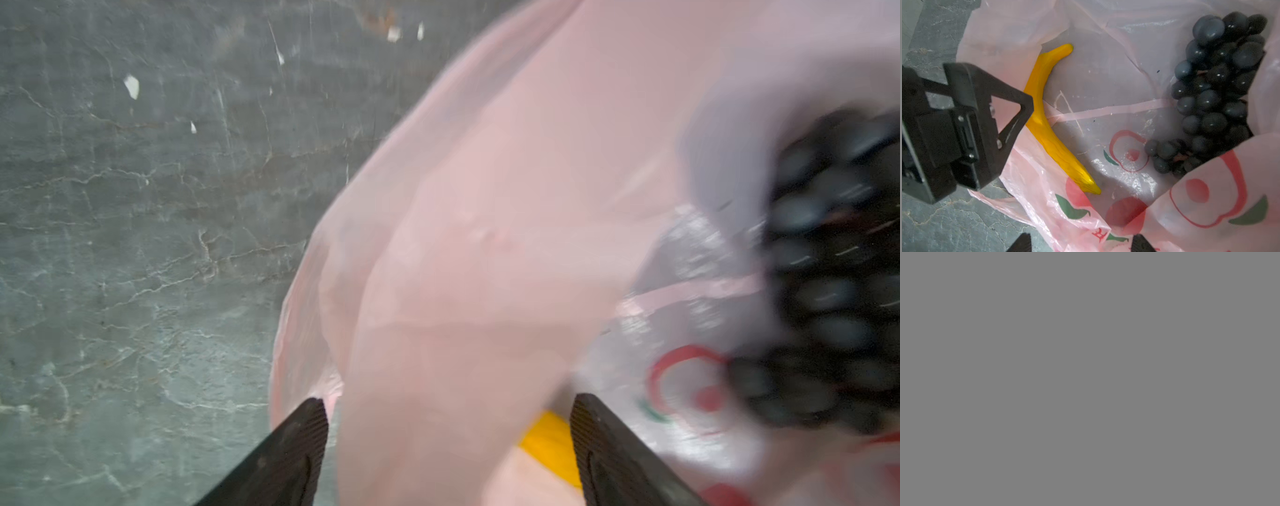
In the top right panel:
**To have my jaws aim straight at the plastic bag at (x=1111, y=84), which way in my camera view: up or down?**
Should be up.

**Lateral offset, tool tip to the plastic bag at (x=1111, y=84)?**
Around 4.2 centimeters to the right.

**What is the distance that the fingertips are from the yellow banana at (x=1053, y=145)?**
It measures 12.2 centimeters.

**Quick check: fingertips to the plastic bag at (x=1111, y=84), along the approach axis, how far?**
About 16.4 centimeters, forward only.

